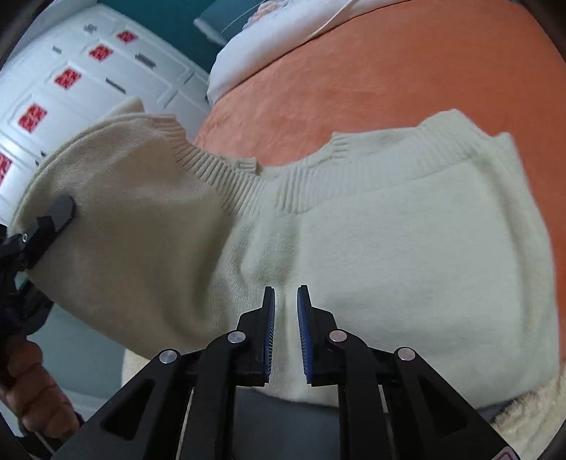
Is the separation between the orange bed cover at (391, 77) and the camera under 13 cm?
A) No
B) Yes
A
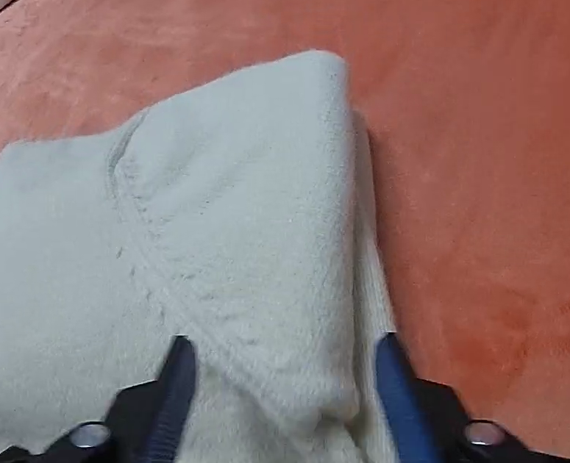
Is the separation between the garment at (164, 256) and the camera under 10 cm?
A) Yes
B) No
B
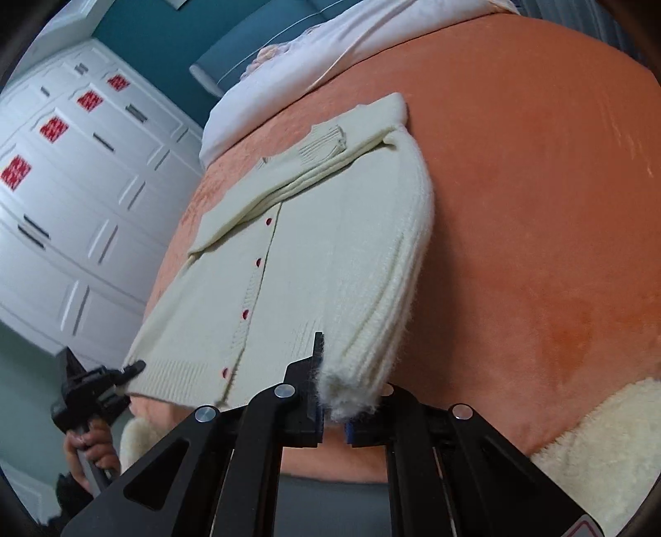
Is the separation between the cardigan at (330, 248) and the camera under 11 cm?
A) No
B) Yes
A
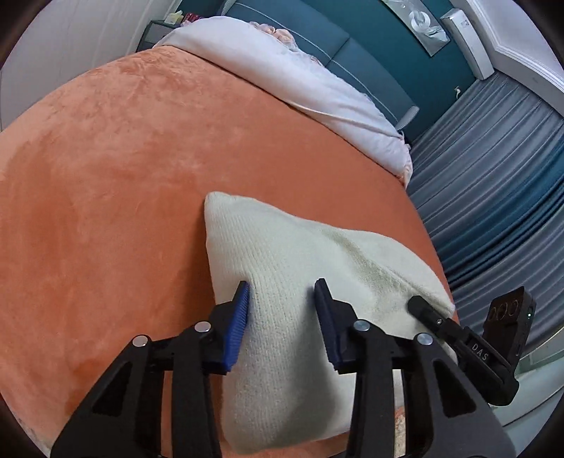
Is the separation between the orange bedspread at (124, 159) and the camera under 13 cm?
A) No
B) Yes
A
